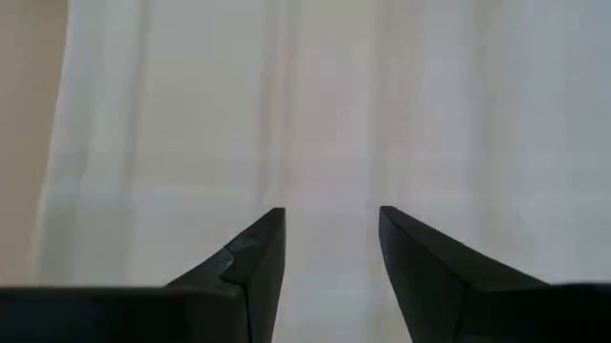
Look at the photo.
- How far is the surface at (x=200, y=139) from me, looking through this camera?
- 15.8 cm
- The surface at (x=218, y=117) to the surface at (x=560, y=38), how far?
- 22.2 cm
- between the surface at (x=252, y=94) and the surface at (x=560, y=38) which is further from camera
- the surface at (x=560, y=38)
